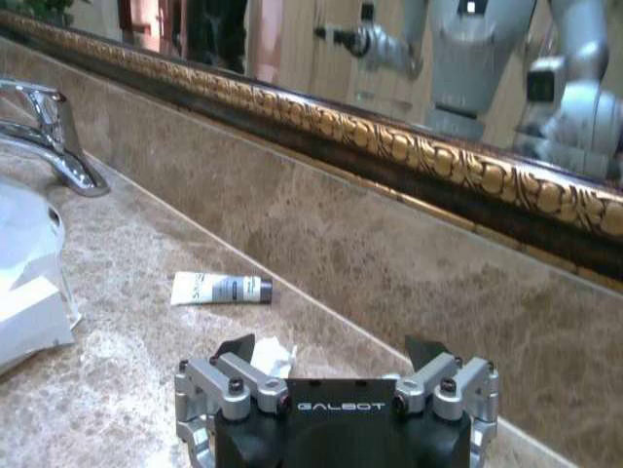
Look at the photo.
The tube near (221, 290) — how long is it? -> close to 11.8 centimetres
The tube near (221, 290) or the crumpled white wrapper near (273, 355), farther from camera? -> The tube.
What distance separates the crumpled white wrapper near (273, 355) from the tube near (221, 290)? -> About 9.5 centimetres.
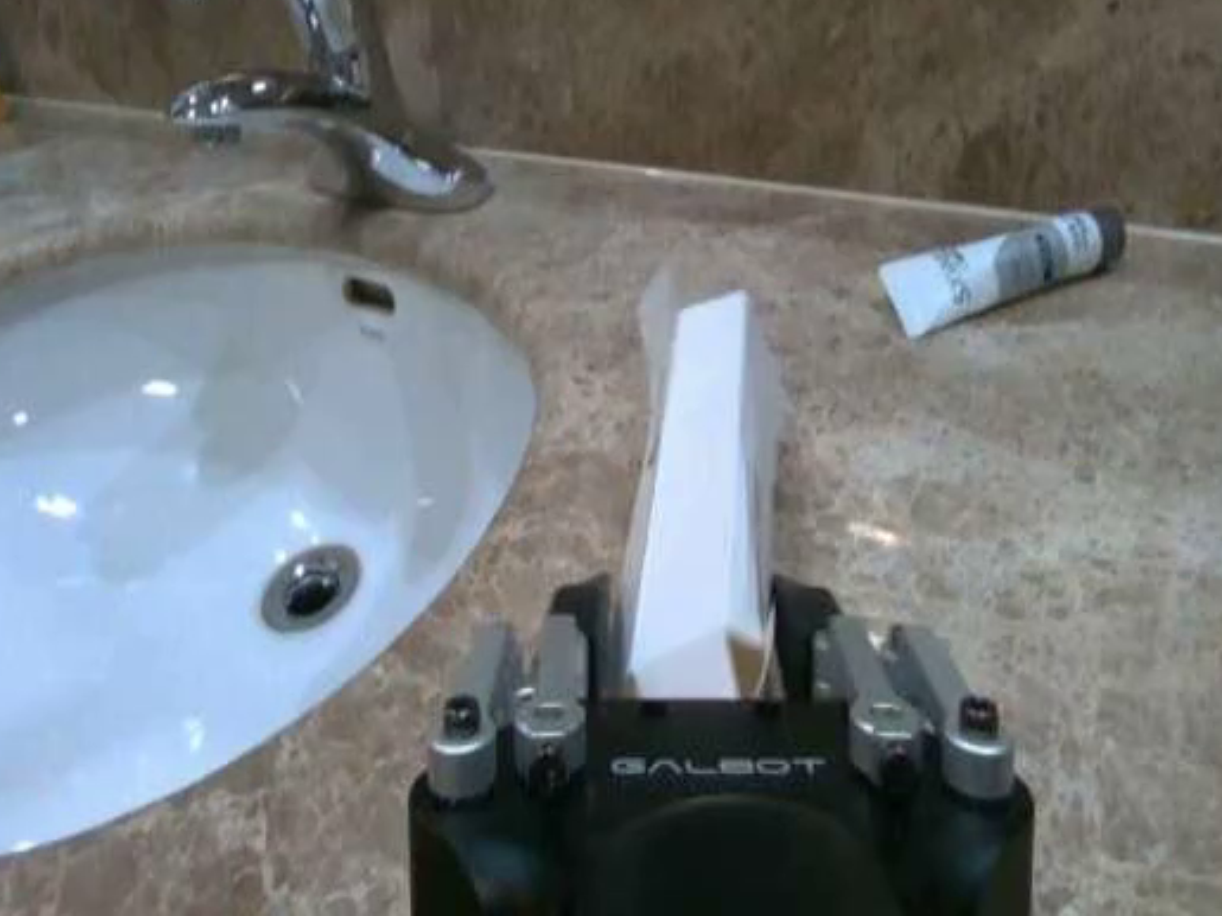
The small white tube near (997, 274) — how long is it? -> close to 11.7 centimetres
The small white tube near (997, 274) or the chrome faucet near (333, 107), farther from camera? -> The chrome faucet.
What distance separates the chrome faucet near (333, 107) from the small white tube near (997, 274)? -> About 38.0 centimetres.
